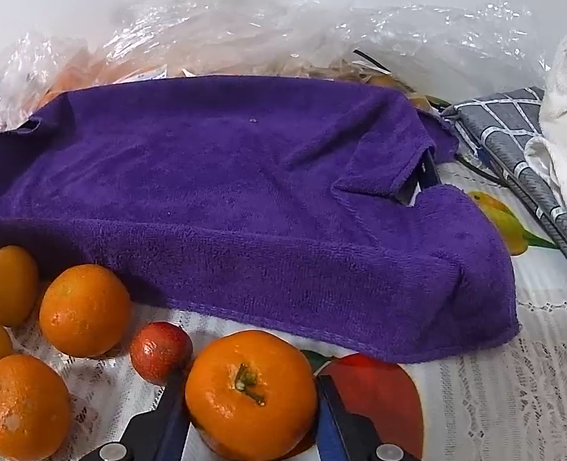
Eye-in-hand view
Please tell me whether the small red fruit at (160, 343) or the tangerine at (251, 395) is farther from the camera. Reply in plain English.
I think the small red fruit.

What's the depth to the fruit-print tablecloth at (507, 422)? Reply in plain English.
That's 109 millimetres.

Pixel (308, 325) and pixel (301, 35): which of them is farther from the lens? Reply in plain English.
Pixel (301, 35), it's more distant.

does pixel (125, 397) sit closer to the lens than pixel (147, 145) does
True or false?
True

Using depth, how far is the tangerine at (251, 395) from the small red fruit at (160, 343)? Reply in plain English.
Roughly 45 millimetres.

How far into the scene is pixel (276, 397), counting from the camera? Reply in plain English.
Pixel (276, 397) sits about 90 millimetres away.

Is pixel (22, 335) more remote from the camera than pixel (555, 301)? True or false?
False

